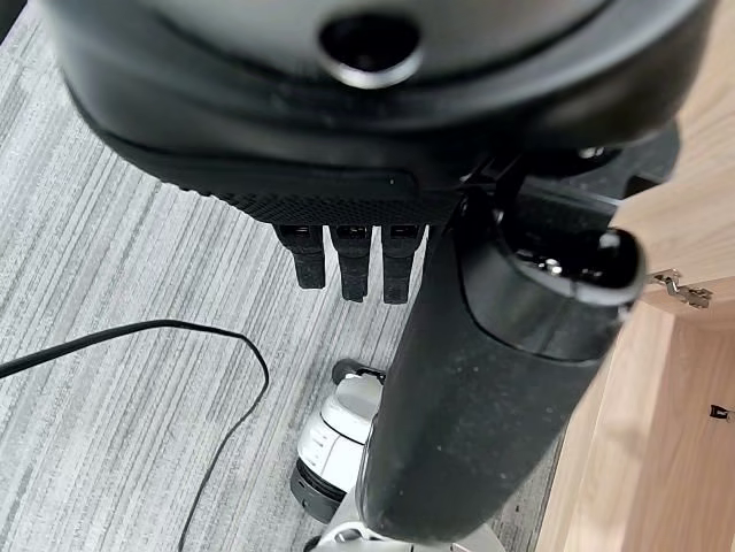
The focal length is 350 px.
**Depth reading at the surface at [147, 487]?**
58.4 cm, roughly.

**which one closer to camera, the surface at [159, 377] or the surface at [567, 389]?**
The surface at [567, 389], it seems.

**what is distance of the surface at [380, 312] to the camera**
Depth: 65.6 cm.

**What distance is there between the surface at [147, 487] and the surface at [379, 493]?**
Close to 70.4 cm.

**Who's closer to the camera, the surface at [14, 190] or the surface at [379, 493]?**
Looks like the surface at [379, 493].

**Find the distance between the surface at [380, 312] and the surface at [14, 190].**
~69.2 cm

**Work out how far the surface at [25, 488] is from the camera's viewpoint.**
56.1 cm, roughly.

